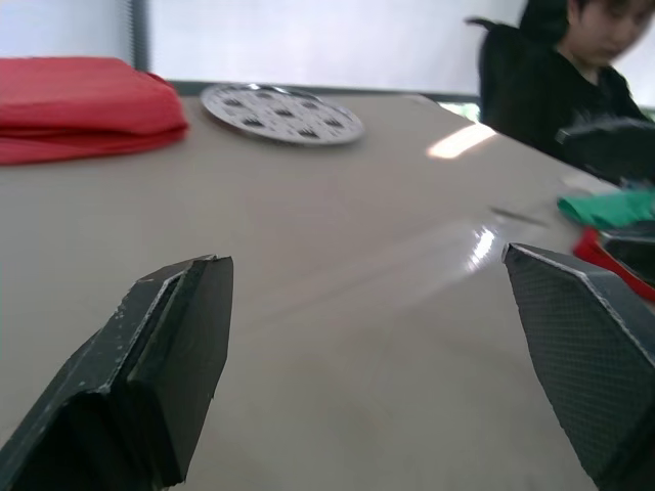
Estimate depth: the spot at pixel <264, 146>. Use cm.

It's roughly 49.2 centimeters from the lens.

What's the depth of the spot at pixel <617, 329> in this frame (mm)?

Depth: 62 millimeters.

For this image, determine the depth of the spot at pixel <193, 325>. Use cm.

Roughly 6.9 centimeters from the viewpoint.

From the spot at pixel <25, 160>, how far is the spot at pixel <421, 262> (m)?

They're about 0.359 meters apart.

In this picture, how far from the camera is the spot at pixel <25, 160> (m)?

0.355 meters.

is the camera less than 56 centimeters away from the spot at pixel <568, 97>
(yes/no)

No.

